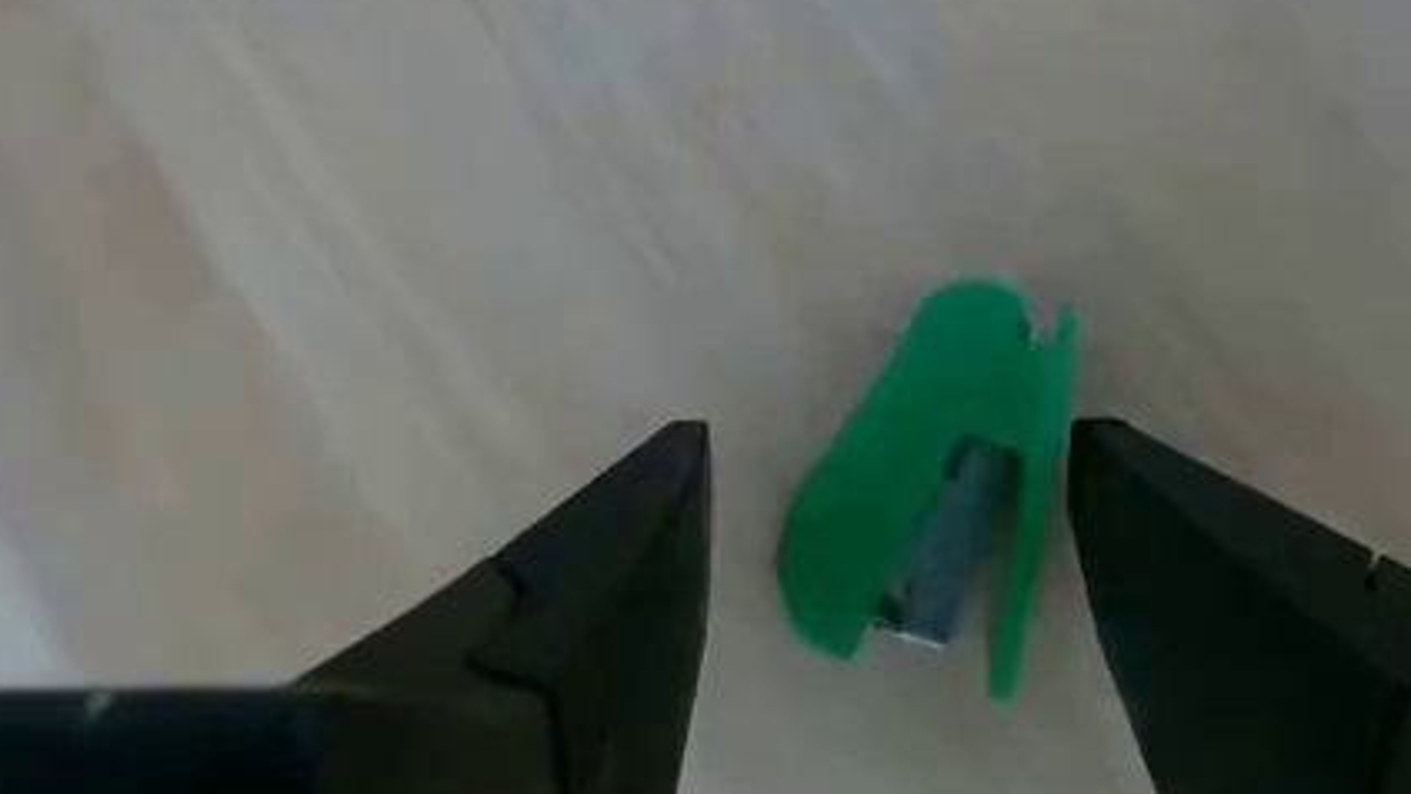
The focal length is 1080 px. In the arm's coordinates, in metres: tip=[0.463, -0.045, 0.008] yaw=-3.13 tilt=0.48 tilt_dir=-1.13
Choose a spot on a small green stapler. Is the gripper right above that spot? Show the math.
Small green stapler: at (928, 485)
Going straight down, the gripper lands at: (888, 455)
Error right in the image: about 0.004 m
Error up in the image: about -0.003 m
Image right, in the arm's axes = (cos(yaw), sin(yaw)) = (cos(-3.13), sin(-3.13)) = (-1.000, -0.012)
Image up, in the arm's axes = (-sin(yaw), cos(yaw)) = (0.012, -1.000)
Move = error right * image right + error up * image up = 0.004 * (-1.000, -0.012) + (-0.003) * (0.012, -1.000) = (-0.004, 0.003) m
Goal = tip + move = (0.463, -0.045) + (-0.004, 0.003) = (0.459, -0.042) m
Length of the move = sqrt((-0.004)^2 + 0.003^2) = 0.005 m
Lined up (within 0.02 m)? 0.005 < 0.02, so yes
